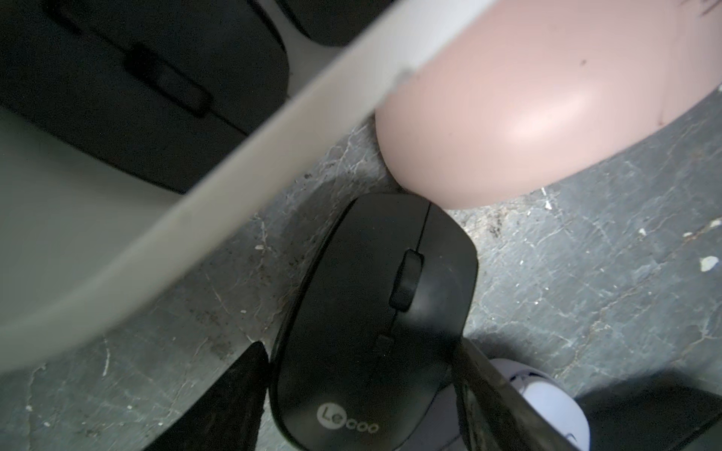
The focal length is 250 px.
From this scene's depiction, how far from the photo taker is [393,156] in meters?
0.078

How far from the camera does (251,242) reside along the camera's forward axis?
0.316 ft

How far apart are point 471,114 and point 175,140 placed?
0.246 feet

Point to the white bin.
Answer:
(196, 195)

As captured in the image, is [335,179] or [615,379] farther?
[615,379]

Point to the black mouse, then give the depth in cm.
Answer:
(375, 304), 7.9 cm

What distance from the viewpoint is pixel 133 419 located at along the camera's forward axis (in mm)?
112

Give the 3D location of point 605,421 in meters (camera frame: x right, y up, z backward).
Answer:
(0.117, -0.092, -0.121)

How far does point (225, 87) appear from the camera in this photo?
0.206 ft

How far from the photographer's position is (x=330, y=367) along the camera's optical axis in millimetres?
79

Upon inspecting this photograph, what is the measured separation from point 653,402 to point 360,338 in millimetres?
152

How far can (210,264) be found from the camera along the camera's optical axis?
9.7 cm

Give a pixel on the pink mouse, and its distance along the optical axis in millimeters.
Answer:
(508, 117), 60 millimeters

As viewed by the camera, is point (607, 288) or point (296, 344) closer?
point (296, 344)

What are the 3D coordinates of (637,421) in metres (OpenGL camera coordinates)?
(0.127, -0.089, -0.116)

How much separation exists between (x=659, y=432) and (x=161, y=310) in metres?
0.216

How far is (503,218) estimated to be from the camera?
3.93 inches

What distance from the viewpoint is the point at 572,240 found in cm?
10.4

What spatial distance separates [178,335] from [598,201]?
6.96 inches

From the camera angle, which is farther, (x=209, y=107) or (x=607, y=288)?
(x=607, y=288)
